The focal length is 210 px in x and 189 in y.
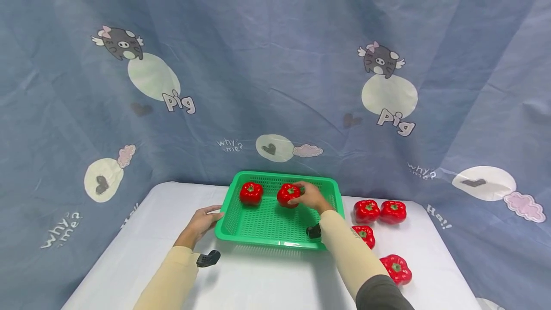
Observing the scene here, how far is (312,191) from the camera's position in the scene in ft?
1.895

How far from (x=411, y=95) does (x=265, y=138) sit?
1.285ft

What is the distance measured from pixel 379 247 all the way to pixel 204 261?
19.62 inches

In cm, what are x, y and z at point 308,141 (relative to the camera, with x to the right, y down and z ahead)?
(7.9, -4.6, 62.8)

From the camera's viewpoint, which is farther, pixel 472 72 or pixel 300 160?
pixel 300 160

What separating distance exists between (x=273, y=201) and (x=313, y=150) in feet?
0.822

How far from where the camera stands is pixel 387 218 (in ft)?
2.165

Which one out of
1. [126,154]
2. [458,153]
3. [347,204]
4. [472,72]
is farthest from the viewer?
[347,204]

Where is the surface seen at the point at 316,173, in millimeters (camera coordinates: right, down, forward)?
(118, 72, 722)

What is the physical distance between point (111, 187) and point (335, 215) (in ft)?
1.976

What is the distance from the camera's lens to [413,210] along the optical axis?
735 millimetres

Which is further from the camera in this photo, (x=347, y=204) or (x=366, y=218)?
(x=347, y=204)

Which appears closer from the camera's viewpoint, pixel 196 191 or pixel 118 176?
pixel 118 176

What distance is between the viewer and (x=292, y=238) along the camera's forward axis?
634 mm

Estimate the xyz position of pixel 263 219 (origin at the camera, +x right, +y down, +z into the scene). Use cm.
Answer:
(-6.1, 23.5, 67.9)

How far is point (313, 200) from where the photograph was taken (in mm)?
547

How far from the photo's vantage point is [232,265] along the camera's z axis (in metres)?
0.565

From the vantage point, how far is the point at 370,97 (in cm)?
54.3

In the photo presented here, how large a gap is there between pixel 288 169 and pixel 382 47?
1.517 feet

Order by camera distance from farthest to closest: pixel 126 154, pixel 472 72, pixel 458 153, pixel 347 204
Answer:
pixel 347 204
pixel 126 154
pixel 458 153
pixel 472 72

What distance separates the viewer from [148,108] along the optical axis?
24.13 inches

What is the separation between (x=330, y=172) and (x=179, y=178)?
58.1 centimetres

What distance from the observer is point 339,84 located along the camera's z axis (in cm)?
52.5
